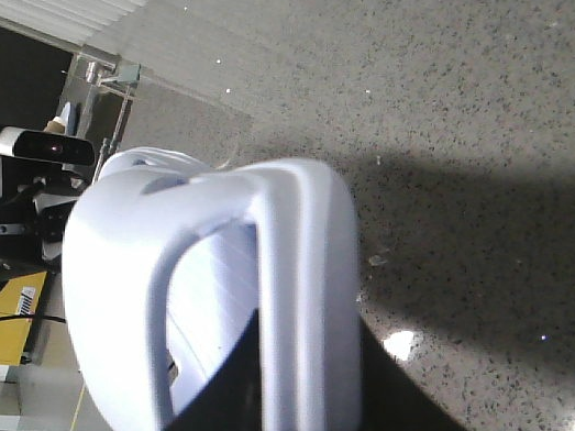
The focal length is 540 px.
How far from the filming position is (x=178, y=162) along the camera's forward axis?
27.2 cm

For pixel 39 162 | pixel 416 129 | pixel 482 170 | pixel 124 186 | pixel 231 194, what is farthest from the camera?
pixel 39 162

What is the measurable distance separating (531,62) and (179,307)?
255 mm

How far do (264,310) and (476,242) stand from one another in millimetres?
260

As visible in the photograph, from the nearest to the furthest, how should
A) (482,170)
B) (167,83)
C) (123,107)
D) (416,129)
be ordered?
(482,170) → (416,129) → (167,83) → (123,107)

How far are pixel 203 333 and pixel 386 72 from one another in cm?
31.6

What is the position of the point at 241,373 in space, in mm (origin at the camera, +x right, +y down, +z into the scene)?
(-7, 25, 86)

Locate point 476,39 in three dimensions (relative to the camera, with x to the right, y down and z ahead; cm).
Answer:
(12.7, -11.9, 36.1)

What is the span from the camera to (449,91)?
14.61 inches

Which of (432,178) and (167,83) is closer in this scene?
(432,178)

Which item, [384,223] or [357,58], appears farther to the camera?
[357,58]

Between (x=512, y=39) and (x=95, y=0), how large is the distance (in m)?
1.200

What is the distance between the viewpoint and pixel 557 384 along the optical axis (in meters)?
0.263

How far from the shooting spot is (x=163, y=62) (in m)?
1.023

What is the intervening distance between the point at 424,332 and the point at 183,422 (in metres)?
0.287

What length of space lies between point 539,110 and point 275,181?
0.846ft

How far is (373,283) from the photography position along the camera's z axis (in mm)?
389

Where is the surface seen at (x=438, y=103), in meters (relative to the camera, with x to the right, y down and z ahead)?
(0.106, -0.078, 0.377)

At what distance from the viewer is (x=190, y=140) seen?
789 mm

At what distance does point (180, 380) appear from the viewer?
0.629 feet

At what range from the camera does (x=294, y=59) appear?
22.80 inches

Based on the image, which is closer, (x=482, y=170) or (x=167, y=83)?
(x=482, y=170)

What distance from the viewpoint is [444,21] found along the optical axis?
39.3cm
